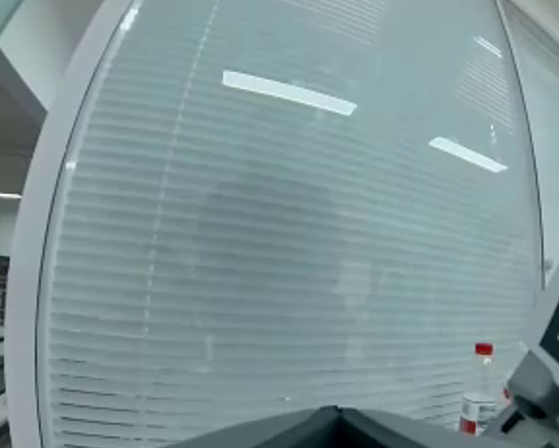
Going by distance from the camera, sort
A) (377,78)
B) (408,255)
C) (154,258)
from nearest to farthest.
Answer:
(154,258)
(408,255)
(377,78)

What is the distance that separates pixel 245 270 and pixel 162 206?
169mm

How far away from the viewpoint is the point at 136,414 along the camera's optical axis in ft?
1.289

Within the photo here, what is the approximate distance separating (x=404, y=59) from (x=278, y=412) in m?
0.830

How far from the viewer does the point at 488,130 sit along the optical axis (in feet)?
2.216

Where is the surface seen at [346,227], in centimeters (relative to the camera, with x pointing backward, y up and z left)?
(-52.7, -0.6, -12.2)

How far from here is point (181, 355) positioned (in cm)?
42.8

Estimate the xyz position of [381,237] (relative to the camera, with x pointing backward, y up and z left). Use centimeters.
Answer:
(-53.7, -2.4, -19.4)

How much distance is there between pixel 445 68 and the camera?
2.250 feet

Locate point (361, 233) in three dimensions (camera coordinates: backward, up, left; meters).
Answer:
(-0.530, -0.016, -0.152)

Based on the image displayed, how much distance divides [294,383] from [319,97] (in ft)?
1.772

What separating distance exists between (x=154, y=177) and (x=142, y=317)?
221 mm

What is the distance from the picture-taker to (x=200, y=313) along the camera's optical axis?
448mm

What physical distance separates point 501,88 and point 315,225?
0.805 m

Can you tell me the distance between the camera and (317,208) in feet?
1.715

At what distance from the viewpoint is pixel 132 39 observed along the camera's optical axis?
1.713 feet

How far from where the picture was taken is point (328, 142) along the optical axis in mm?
556

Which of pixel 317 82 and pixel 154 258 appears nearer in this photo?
pixel 154 258

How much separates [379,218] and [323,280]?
0.168 meters

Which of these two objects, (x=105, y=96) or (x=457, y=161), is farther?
(x=457, y=161)

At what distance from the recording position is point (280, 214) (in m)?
0.507

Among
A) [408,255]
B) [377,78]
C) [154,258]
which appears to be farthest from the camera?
[377,78]

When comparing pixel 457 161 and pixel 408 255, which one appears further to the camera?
pixel 457 161
